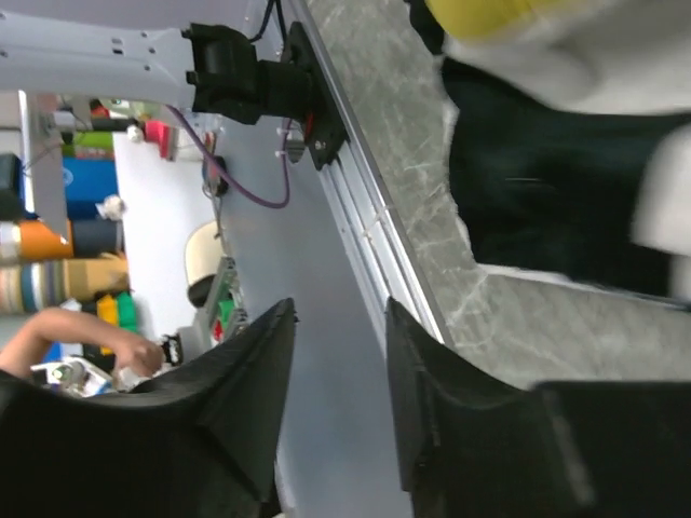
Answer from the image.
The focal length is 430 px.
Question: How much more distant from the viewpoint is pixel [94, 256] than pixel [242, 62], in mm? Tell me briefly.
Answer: Roughly 2036 millimetres.

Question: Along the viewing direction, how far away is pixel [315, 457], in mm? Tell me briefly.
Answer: That's 604 millimetres.

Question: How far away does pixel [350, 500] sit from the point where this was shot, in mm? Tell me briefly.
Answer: Somewhere near 520 millimetres.

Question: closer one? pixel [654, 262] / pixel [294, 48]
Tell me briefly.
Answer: Pixel [654, 262] is closest.

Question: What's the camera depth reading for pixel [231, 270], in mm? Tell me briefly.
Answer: It's roughly 905 millimetres from the lens.

